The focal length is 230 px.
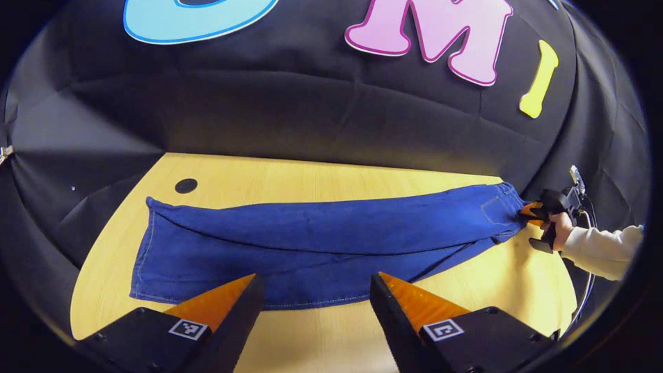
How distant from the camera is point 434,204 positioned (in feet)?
1.522

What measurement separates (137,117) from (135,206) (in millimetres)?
211

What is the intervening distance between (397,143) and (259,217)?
1.112 ft

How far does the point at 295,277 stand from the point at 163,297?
0.676 ft

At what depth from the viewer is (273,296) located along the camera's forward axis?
0.878 feet

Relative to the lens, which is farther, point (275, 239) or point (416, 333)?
point (275, 239)

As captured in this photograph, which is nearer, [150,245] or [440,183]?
[150,245]

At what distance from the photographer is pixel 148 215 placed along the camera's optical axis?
313mm

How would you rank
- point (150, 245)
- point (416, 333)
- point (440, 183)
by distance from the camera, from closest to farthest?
point (416, 333) → point (150, 245) → point (440, 183)

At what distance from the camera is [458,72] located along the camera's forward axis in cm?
32.5

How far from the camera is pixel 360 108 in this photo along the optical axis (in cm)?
39.0

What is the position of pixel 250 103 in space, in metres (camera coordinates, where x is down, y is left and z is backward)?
(-0.168, 0.143, -0.352)

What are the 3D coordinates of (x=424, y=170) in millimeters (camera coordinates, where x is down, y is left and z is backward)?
(-46, -254, -572)

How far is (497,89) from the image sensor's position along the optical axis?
1.185 feet

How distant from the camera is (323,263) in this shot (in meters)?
0.325

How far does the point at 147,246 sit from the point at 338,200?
372 mm

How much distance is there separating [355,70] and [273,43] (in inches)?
5.62

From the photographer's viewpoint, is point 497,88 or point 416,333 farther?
point 497,88

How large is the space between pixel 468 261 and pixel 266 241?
0.383 meters

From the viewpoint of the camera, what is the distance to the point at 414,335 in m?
0.073

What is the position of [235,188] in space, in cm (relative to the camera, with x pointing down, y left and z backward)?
(0.5, 19.1, -41.3)

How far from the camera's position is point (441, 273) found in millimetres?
335

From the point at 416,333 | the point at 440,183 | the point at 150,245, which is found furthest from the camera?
the point at 440,183
